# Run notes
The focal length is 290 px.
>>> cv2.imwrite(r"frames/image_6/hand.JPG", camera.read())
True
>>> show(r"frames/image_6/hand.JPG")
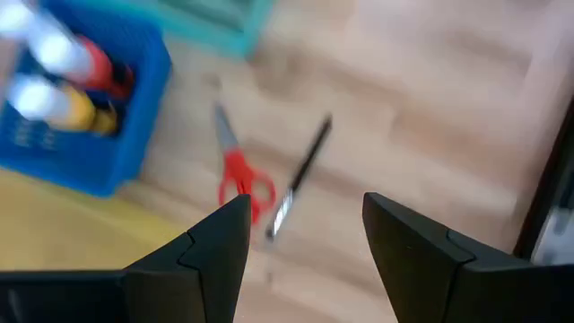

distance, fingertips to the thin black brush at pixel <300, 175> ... 17.9 cm
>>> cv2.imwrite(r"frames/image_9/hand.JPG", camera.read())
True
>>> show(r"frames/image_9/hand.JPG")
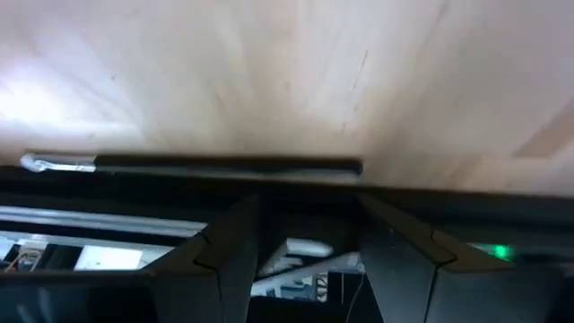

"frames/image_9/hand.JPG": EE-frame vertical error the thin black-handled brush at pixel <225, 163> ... up 1.3 cm
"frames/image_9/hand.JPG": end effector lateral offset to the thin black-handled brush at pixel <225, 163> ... left 3.5 cm
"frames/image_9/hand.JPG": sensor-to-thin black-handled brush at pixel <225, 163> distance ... 11.8 cm
